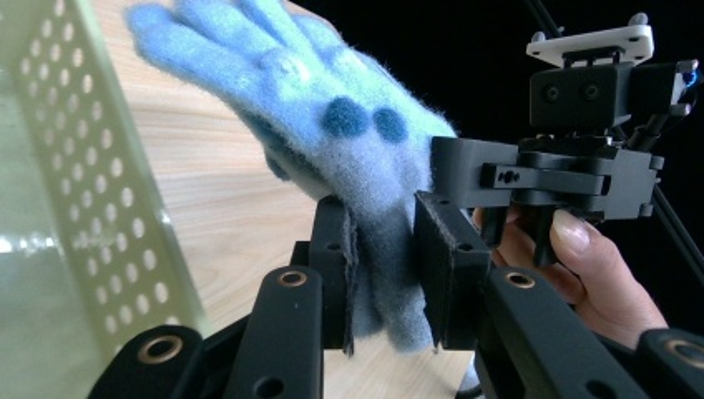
How far away does the fabric at x=377, y=266 sit from the point where this was shot (inches)?
=> The camera is 3.9 in from the fabric at x=377, y=266.
How far away does the spot at pixel x=25, y=92 sit from the point where this was shot (inches)?
=> The camera is 7.9 in from the spot at pixel x=25, y=92.
How far away does the spot at pixel x=191, y=35 sit from the point where this was shot (inches)?
=> The camera is 4.3 in from the spot at pixel x=191, y=35.
How far away does the spot at pixel x=223, y=323 sit from the point where this was shot (inches)?
=> The camera is 9.5 in from the spot at pixel x=223, y=323.
